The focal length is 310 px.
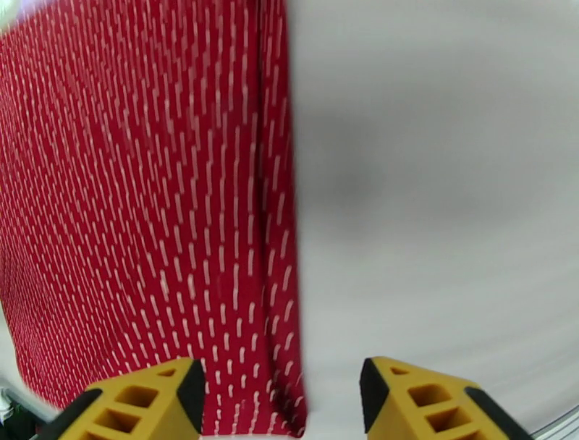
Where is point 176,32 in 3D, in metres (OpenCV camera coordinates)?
(-0.069, -0.118, 0.149)

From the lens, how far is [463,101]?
141mm

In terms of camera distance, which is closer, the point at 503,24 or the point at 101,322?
the point at 503,24

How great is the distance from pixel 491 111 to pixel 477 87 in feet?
0.05

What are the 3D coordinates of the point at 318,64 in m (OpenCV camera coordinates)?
(0.018, -0.090, 0.154)

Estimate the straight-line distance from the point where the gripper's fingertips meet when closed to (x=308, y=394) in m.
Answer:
0.11

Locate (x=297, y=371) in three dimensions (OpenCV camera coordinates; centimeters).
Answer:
(0.6, 9.2, 17.5)

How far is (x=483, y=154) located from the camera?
0.14 meters

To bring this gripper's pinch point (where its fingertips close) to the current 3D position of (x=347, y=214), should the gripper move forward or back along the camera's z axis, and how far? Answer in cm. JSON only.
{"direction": "forward", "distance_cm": 7.1}

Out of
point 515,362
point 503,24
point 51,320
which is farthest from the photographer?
point 51,320

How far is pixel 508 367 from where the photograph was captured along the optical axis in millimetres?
152

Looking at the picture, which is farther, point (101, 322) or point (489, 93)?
point (101, 322)

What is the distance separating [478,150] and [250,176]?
13.2 cm

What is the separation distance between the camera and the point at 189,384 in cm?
7.6

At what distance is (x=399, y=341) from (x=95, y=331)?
0.22m

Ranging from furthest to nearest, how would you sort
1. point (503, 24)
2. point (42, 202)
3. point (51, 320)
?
point (51, 320) > point (42, 202) > point (503, 24)

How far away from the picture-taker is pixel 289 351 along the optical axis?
0.17 metres

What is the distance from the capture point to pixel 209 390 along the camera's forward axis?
18.5 centimetres

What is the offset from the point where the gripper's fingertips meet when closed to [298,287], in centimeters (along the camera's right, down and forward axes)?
(0.4, -1.3, 8.0)

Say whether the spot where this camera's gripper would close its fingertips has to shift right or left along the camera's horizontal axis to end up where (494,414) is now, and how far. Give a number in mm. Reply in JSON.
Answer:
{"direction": "right", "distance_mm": 48}

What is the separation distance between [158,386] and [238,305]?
0.11m

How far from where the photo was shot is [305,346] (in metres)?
0.17

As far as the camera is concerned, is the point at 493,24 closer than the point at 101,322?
Yes

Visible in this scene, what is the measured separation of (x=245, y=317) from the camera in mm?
175

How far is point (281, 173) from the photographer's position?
0.16m

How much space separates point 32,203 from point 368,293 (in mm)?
263

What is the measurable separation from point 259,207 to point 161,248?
67 millimetres
